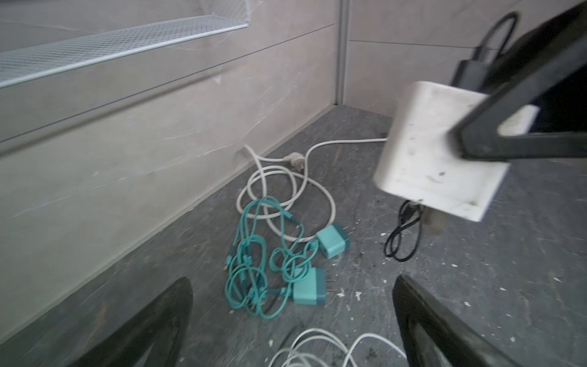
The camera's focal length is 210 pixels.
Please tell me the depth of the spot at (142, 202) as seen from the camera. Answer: It's about 15.7 in away.
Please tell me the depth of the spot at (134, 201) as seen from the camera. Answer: It's about 15.3 in away.
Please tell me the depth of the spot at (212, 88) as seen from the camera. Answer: It's about 16.7 in away.
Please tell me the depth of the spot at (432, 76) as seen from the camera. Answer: It's about 22.5 in away.
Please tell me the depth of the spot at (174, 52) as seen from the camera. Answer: It's about 13.9 in away.
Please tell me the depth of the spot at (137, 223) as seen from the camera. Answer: It's about 15.9 in away.
